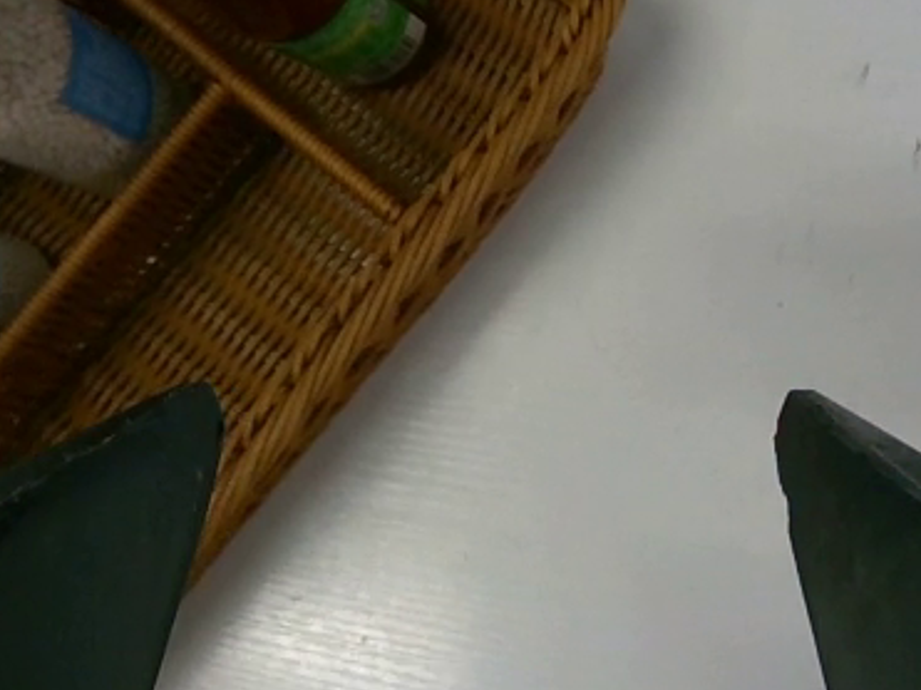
Question: right of the claw: the wicker tray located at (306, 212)?
Answer: nope

Question: How far does the hand need to go straight ahead to be even with the wicker tray?
Answer: Still 195 mm.

